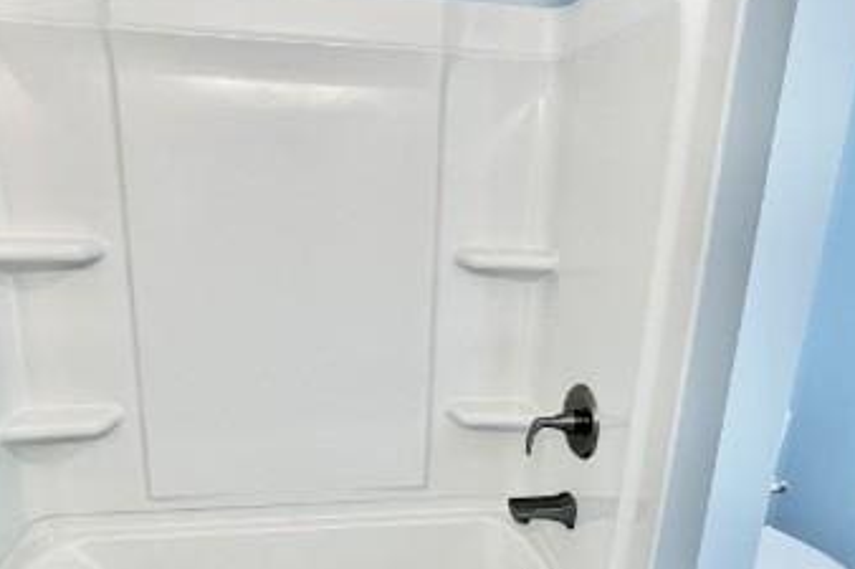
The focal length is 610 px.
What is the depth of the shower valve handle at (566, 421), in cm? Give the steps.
Opposite edges: (583, 383), (583, 460)
Real span ≈ 16.9 cm
Span in pixels = 460 - 383 = 77 px
Distance from the camera = focal length · real span / span in pixels = 610 · 16.9 / 77 = 133.9 cm
